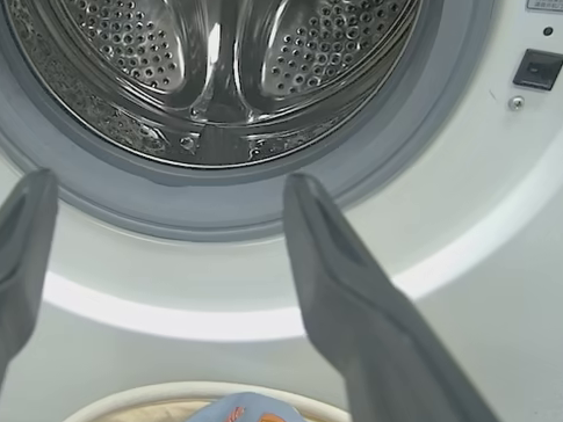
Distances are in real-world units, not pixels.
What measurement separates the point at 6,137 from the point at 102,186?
0.08 metres

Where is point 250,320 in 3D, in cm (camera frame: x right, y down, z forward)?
(-2.6, 8.5, 46.3)

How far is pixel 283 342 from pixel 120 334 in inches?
5.06

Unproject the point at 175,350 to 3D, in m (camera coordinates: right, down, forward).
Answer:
(-0.085, 0.111, 0.467)

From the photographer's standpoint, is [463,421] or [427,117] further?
[427,117]

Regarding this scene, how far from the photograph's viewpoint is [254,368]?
1.559ft

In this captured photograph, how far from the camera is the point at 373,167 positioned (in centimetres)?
38.3

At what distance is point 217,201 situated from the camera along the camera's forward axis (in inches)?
16.70

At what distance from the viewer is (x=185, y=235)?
42.3cm

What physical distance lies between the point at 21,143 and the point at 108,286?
0.459ft

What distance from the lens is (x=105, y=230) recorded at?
0.43 metres

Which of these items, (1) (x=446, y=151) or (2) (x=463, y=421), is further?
(1) (x=446, y=151)

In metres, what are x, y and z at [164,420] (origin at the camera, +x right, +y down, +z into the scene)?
(-0.091, 0.160, 0.454)

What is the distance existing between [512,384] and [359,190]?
0.20 meters

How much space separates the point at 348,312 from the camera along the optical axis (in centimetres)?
8.2

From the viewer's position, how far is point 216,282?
45.2 cm

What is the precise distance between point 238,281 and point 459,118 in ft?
0.65

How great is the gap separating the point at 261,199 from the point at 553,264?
0.19 metres

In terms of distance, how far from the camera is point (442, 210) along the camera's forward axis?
1.328 feet

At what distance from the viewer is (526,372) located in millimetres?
471
